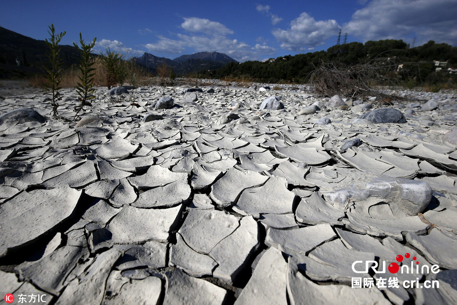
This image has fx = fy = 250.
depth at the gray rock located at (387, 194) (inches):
23.6
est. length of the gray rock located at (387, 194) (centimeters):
26.0
